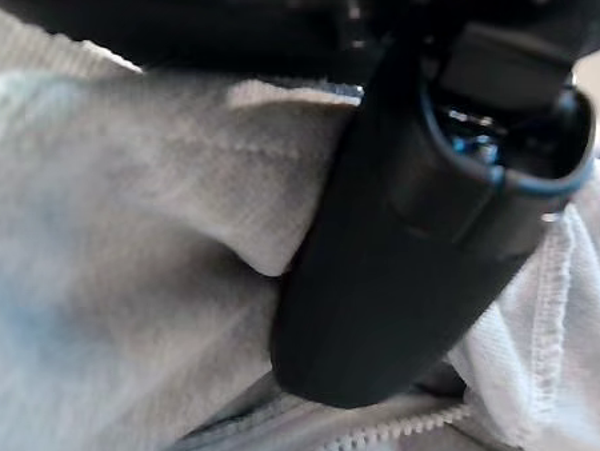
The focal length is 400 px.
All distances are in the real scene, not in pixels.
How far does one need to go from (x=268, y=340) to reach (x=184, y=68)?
0.053 m

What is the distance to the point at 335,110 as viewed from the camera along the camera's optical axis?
65mm

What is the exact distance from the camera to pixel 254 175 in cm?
6.4

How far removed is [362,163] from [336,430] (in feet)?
0.247

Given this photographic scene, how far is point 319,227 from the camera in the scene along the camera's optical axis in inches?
2.62

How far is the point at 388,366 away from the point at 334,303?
0.060 ft

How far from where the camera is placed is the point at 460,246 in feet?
0.201

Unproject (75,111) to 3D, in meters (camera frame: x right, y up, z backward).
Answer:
(-0.035, 0.018, -0.063)

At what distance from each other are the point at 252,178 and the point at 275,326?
0.032m

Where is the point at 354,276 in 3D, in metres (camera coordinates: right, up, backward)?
(0.009, -0.008, -0.067)

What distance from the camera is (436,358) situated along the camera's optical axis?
0.077 metres

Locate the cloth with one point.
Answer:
(95, 279)

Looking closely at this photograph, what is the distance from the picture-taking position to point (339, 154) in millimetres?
65

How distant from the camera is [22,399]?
71mm

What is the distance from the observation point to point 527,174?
0.184 feet
